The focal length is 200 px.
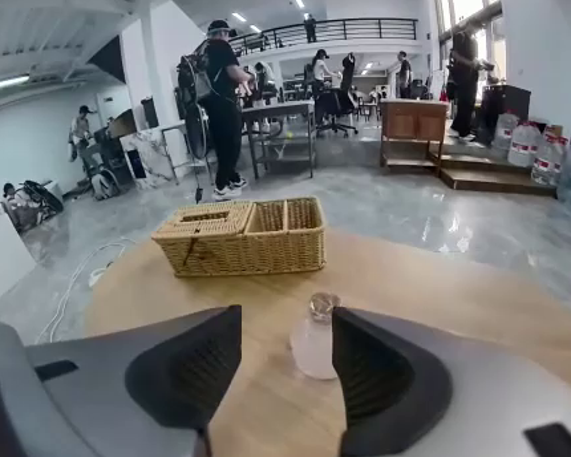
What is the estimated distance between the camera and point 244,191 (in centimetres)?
200.6

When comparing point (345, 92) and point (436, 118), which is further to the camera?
point (345, 92)

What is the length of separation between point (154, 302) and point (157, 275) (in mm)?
77

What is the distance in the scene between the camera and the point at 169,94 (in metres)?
2.355

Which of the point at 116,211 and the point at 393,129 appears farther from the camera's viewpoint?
the point at 116,211

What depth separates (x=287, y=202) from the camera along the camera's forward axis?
0.427 m

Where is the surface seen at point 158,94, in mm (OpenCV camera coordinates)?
(-1839, -1898, 2254)

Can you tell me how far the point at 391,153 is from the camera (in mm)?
2092

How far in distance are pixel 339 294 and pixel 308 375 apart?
0.137 m

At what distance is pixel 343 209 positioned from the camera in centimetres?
150.9

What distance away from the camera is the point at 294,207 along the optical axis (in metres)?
0.435

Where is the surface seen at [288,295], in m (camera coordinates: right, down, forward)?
(0.006, 0.113, 0.331)

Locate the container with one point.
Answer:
[316, 339]

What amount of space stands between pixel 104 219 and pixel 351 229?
2630 mm

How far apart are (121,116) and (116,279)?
157.56 inches

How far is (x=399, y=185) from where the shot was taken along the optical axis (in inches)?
69.62

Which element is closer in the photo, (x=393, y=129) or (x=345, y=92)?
(x=393, y=129)

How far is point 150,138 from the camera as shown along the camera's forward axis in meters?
2.375
